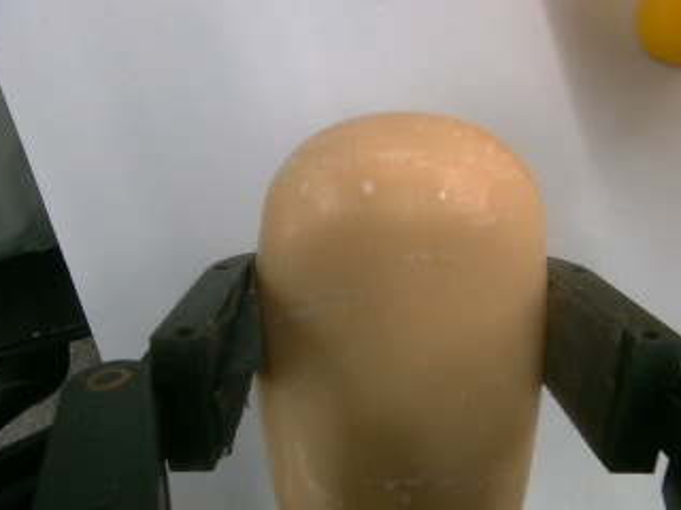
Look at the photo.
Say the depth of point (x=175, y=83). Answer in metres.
I'd say 0.135 m.

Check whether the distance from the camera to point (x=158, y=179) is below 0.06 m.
No

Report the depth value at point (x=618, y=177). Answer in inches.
Close to 5.3 in.

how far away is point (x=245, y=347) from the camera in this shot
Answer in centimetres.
Its depth is about 8.0 cm.

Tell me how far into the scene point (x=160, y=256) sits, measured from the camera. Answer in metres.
Roughly 0.144 m from the viewpoint.

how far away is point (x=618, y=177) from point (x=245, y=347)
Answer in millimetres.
The distance is about 120 mm.

